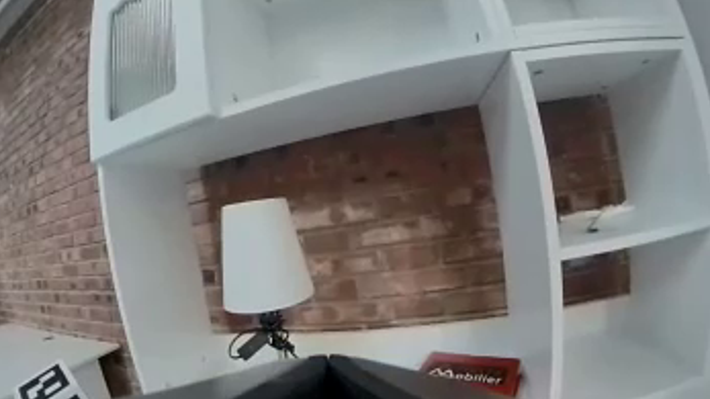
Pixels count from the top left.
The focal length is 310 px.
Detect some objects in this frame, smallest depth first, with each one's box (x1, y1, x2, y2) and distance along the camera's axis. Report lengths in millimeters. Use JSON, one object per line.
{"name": "red book", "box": [421, 352, 522, 397], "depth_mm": 427}
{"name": "small white object", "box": [221, 198, 313, 315], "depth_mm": 466}

